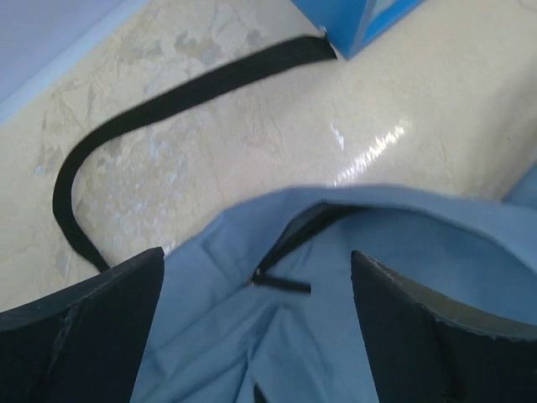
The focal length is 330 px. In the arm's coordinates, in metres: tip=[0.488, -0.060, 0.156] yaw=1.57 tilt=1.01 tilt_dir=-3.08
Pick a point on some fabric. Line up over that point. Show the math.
Fabric: at (252, 353)
Where the gripper would land: (275, 258)
Gap right in the picture ≈ -0.018 m
Gap up in the picture ≈ -0.074 m
Picture right, in the arm's axes = (cos(yaw), sin(yaw)) = (cos(1.57), sin(1.57)) = (0.001, 1.000)
Picture up, in the arm's axes = (-sin(yaw), cos(yaw)) = (-1.000, 0.001)
Move = gap right × picture right + gap up × picture up = -0.018 × (0.001, 1.000) + (-0.074) × (-1.000, 0.001) = (0.074, -0.018) m
Target = tip + move = (0.488, -0.060) + (0.074, -0.018) = (0.562, -0.078) m
Distance to move = √(0.074² + (-0.018)²) = 0.076 m
Lined up before moving (within 0.02 m)? 0.076 ≥ 0.02, so no
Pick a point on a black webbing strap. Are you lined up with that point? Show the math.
Black webbing strap: at (168, 101)
Where the gripper would land: (275, 258)
Gap right in the picture ≈ -0.102 m
Gap up in the picture ≈ 0.146 m
Picture right, in the arm's axes = (cos(yaw), sin(yaw)) = (cos(1.57), sin(1.57)) = (0.001, 1.000)
Picture up, in the arm's axes = (-sin(yaw), cos(yaw)) = (-1.000, 0.001)
Move = gap right × picture right + gap up × picture up = -0.102 × (0.001, 1.000) + 0.146 × (-1.000, 0.001) = (-0.146, -0.102) m
Target = tip + move = (0.488, -0.060) + (-0.146, -0.102) = (0.342, -0.162) m
Distance to move = √((-0.146)² + (-0.102)²) = 0.178 m
Lined up (within 0.02 m)? 0.178 ≥ 0.02, so no
